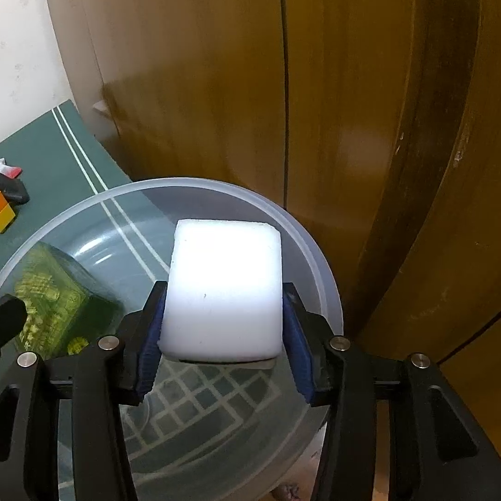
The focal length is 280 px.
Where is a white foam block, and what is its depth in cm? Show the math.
Location: (225, 279)
Endpoints: (167, 289), (282, 294)
Size in pixels = √((282 − 167)² + (294 − 289)²) = 115 px
True size ≈ 4.4 cm
Depth = focal length × true size / size in pixels = 280 × 4.4 / 115 = 10.7 cm
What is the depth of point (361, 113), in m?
0.099
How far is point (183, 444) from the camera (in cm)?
11.7
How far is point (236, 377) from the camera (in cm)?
14.4
